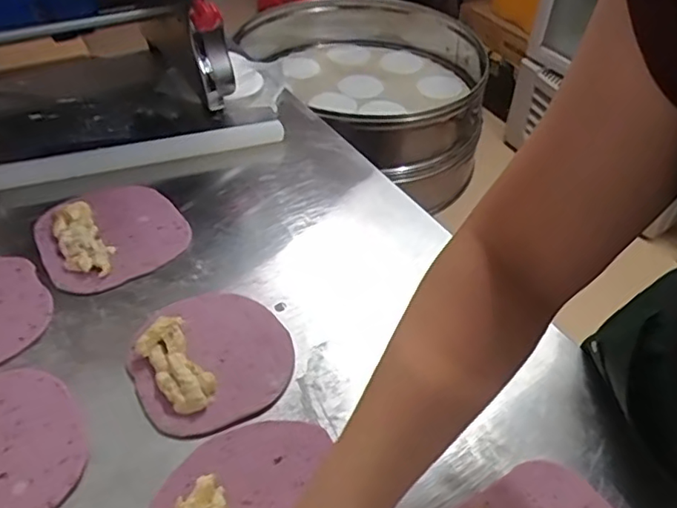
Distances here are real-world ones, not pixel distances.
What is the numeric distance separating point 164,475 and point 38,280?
0.231 meters

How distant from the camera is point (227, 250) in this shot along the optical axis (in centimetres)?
61.6

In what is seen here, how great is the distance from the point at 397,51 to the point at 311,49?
19.7 cm

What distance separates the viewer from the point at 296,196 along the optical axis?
68.3 cm

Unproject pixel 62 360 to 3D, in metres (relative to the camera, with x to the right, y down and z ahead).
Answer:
(-0.229, 0.089, 0.514)

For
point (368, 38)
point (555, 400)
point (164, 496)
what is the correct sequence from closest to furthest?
point (164, 496) < point (555, 400) < point (368, 38)

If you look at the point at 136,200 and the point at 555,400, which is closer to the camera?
the point at 555,400

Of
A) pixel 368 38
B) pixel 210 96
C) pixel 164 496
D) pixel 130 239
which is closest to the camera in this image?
pixel 164 496

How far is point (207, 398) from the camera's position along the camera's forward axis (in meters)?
0.478

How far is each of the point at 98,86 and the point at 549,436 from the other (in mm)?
778

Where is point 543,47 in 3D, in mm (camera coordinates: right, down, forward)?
(643, -646, 1815)

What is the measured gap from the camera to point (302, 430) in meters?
0.469

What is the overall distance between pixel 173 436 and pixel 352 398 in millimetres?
143

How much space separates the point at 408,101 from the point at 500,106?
3.367 feet

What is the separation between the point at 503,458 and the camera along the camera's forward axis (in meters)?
0.451

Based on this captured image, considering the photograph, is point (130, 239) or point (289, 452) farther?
point (130, 239)

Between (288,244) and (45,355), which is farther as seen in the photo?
(288,244)

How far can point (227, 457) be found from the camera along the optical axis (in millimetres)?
450

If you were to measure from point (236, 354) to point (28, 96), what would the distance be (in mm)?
554

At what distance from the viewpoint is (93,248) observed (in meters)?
0.580

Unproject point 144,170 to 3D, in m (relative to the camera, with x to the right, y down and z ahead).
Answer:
(-0.225, -0.097, 0.713)

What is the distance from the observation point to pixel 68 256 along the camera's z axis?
0.584 metres

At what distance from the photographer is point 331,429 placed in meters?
0.471
